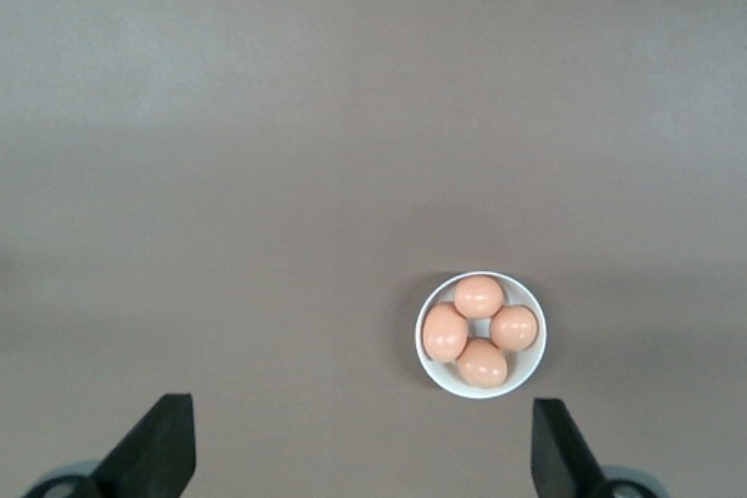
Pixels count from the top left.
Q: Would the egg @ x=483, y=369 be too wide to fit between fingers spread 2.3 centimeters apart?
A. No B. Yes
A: B
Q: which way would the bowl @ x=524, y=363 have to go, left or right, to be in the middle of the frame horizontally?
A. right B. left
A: B
